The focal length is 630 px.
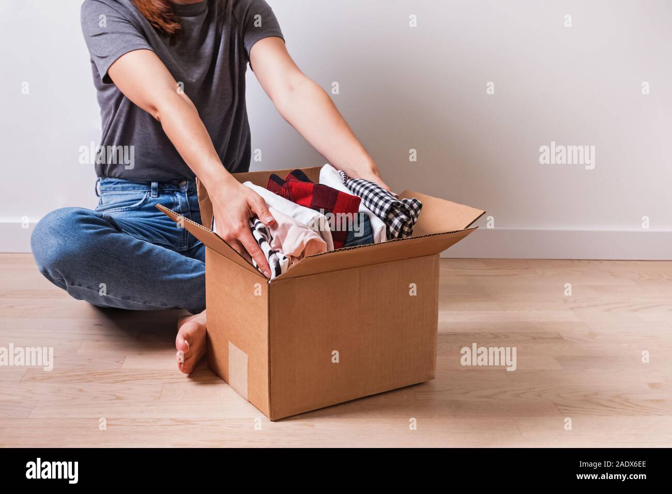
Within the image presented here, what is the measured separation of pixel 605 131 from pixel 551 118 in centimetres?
16

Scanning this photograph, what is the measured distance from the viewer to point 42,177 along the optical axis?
69.2 inches

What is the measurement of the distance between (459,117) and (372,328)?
37.7 inches

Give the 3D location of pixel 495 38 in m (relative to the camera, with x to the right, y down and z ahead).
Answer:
(0.43, -0.57, 1.72)

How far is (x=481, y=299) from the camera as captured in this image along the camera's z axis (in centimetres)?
152

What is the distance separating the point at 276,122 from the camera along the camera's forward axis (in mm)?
1734

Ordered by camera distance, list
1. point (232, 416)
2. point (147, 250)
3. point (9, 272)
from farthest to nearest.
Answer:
point (9, 272) > point (147, 250) > point (232, 416)

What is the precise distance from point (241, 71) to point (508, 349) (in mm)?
827

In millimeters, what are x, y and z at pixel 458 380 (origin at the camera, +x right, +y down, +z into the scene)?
(217, 237, 1124)

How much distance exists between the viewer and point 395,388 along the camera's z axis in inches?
42.1

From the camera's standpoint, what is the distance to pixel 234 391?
1058mm

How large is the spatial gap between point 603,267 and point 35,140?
1618 millimetres

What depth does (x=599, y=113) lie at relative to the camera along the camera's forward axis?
1783 mm

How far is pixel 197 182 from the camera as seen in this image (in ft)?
3.60

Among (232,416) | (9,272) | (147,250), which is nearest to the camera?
(232,416)

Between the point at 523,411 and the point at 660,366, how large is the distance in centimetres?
36

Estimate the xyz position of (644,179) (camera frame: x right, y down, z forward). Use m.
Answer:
(0.89, -0.20, 1.83)

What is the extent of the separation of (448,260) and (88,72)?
3.67ft

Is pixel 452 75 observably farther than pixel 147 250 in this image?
Yes

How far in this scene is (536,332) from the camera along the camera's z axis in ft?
4.41

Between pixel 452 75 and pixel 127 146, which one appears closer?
pixel 127 146

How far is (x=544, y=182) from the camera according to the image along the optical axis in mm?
1827

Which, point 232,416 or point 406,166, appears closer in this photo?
point 232,416
